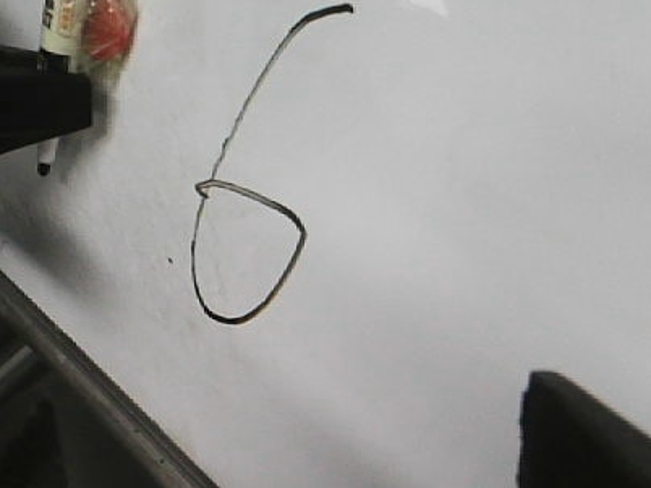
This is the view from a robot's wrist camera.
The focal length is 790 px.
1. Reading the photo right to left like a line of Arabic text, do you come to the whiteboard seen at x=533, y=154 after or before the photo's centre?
before
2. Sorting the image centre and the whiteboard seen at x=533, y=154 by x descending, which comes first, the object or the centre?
the object
